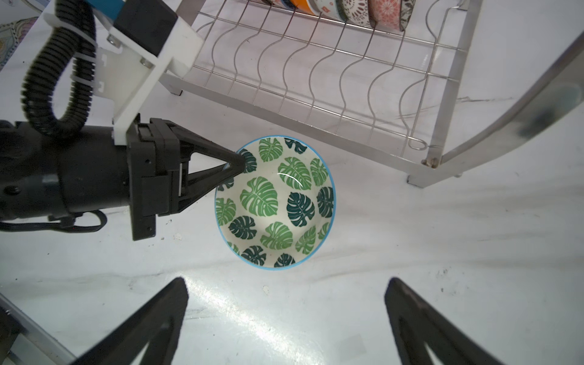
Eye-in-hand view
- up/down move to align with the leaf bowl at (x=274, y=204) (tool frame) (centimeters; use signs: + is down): 4.9
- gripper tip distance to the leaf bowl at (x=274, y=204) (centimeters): 14.8
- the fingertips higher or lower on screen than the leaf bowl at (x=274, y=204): lower
